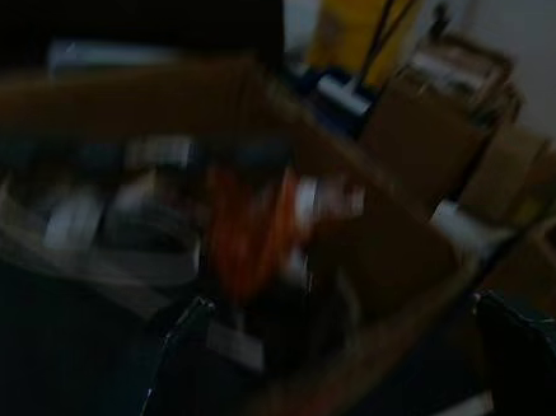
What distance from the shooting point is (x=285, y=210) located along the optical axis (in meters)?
0.35

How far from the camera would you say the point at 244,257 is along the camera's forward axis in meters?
0.37

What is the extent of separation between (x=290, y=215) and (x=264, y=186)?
0.03m

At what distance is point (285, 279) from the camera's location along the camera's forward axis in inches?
14.33

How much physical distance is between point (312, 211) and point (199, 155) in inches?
3.49

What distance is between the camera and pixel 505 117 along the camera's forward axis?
3.711ft

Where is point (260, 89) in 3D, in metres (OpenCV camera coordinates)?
(-0.017, -0.116, 0.521)

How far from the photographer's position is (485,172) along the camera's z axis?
1084 millimetres

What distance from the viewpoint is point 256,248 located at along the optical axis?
360 millimetres

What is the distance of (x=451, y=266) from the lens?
418mm

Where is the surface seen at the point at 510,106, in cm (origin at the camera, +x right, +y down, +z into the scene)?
(52.9, -23.1, 116.5)

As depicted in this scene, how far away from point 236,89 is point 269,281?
9.15 inches

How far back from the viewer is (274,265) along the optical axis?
1.167 feet

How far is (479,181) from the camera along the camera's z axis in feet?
3.59

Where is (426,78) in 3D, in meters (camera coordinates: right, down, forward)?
(0.327, -0.283, 1.141)
